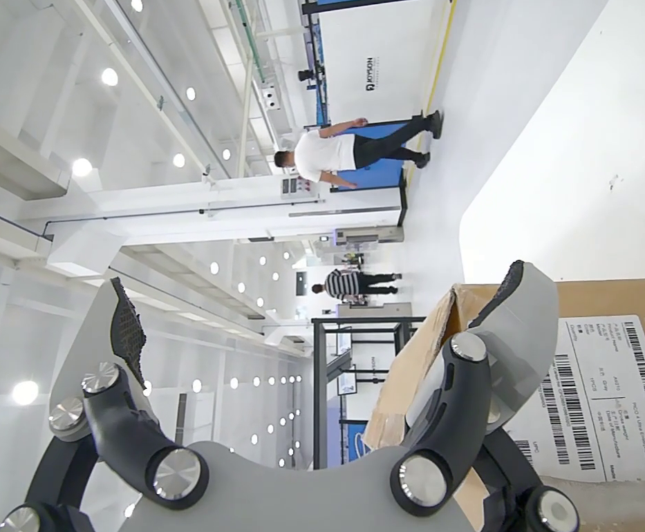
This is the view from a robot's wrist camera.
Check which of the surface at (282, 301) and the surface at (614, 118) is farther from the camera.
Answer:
surface at (282, 301)
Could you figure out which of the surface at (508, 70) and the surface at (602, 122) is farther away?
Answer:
surface at (508, 70)
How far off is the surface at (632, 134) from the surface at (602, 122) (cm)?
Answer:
3.7
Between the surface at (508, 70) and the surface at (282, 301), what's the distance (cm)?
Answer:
549.9
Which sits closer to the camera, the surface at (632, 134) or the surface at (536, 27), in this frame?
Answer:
surface at (632, 134)
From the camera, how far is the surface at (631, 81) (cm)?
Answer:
23.9
